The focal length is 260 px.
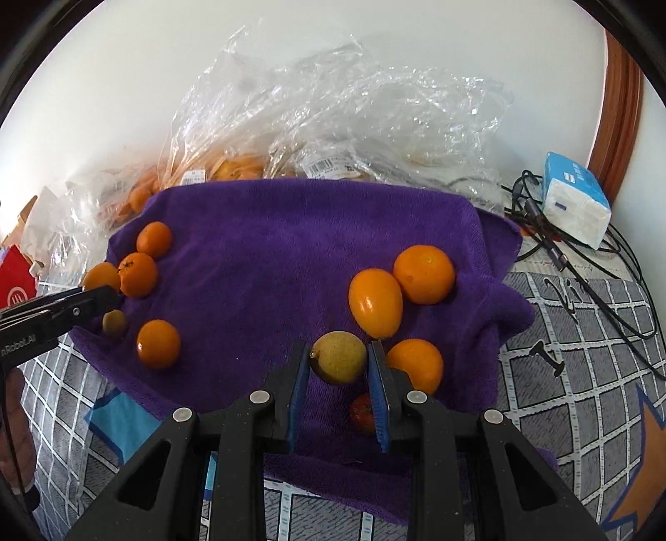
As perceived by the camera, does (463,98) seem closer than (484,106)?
Yes

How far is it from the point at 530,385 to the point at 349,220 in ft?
0.61

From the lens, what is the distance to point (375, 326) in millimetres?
137

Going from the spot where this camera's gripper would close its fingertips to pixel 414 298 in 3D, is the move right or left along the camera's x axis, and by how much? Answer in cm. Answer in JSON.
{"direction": "right", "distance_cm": 4.4}

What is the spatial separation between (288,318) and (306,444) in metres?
0.08

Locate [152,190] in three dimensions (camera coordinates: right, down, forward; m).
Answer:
(-0.289, -0.143, 0.303)

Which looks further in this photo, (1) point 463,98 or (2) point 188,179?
(2) point 188,179

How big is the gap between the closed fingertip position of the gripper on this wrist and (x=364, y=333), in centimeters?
2.4

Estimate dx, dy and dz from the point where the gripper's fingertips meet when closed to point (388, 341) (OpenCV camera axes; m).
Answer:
(0.028, -0.002, 0.017)

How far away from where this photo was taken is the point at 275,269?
0.19 meters

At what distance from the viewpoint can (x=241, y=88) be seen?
23.1 centimetres

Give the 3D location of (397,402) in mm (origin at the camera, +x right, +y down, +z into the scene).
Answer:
(19, 39, 76)

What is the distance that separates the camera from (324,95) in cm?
23.9

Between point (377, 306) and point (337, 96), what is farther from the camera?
point (337, 96)

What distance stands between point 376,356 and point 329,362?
0.02m

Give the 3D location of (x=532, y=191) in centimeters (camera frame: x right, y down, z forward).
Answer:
(26.6, -12.6, 26.1)

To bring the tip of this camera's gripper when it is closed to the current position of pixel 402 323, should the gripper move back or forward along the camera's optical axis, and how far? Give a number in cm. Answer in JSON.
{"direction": "forward", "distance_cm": 2.4}

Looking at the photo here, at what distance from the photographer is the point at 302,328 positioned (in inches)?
6.10

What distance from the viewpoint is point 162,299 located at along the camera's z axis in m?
0.18

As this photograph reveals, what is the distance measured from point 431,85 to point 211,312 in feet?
0.92

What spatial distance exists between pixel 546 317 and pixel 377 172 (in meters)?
0.19

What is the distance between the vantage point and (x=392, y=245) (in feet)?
0.64

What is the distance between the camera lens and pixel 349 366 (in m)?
0.10

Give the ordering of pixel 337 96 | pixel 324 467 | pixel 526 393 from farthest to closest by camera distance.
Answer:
pixel 337 96 → pixel 526 393 → pixel 324 467

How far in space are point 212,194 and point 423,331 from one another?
23.4 centimetres

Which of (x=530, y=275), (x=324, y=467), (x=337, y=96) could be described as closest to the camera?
(x=324, y=467)

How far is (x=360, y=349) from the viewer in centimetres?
10.9
